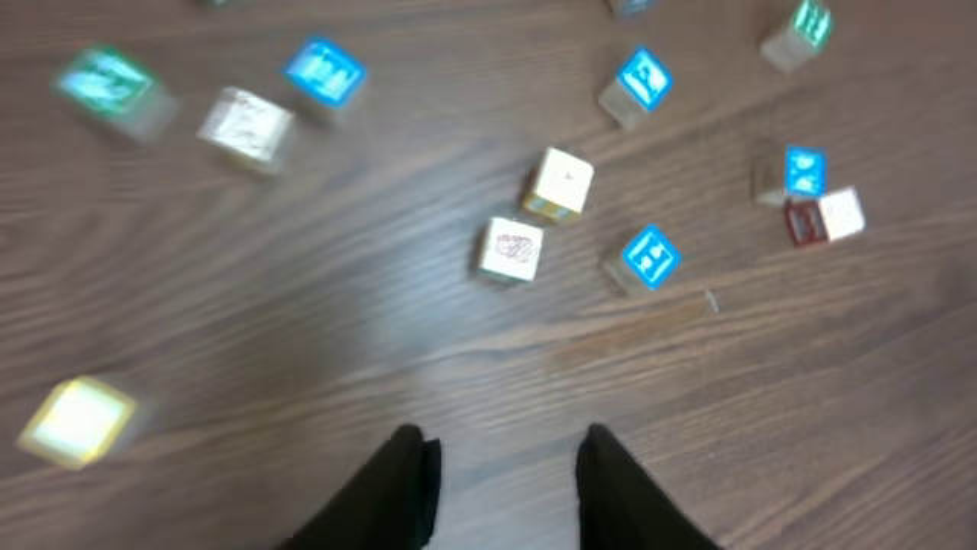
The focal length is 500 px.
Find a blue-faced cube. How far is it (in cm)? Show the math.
Pixel: (649, 255)
Opposite edges: (628, 246), (663, 282)
Size in the image = sqrt((663 - 628)**2 + (282 - 246)**2) = 50 px
Actual size ~ 3.1 cm
Distance = focal length * actual size / size in the image = 500 * 3.1 / 50 = 31.0 cm
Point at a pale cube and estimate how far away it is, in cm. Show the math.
Pixel: (512, 249)
Opposite edges: (478, 242), (540, 259)
Size in the image = sqrt((540 - 478)**2 + (259 - 242)**2) = 64 px
Actual size ~ 3.7 cm
Distance = focal length * actual size / size in the image = 500 * 3.7 / 64 = 28.9 cm
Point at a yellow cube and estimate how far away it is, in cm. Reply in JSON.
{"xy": [74, 420], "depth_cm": 22.4}
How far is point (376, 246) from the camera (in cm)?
29.3
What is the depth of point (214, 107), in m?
0.280
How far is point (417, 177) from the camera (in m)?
0.303
